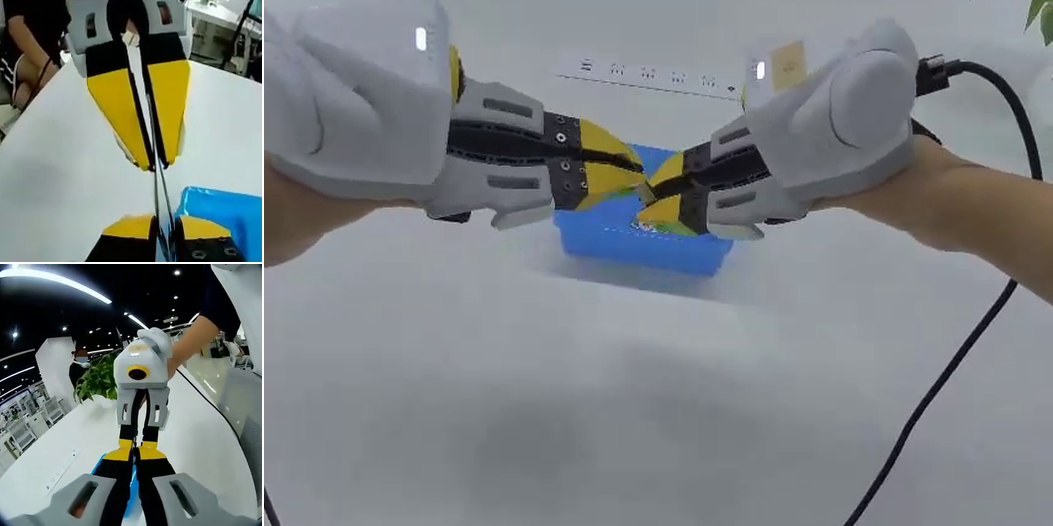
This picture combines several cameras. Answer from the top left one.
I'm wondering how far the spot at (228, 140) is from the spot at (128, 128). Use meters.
Estimated: 0.345 meters.
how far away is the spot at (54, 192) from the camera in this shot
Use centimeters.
Roughly 25.4 centimeters from the viewpoint.
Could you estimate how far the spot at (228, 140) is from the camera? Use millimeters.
I'd estimate 376 millimeters.
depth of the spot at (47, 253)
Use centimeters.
About 19.4 centimeters from the camera.
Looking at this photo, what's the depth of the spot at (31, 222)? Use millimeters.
218 millimeters, roughly.
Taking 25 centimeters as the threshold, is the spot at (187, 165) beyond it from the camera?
Yes
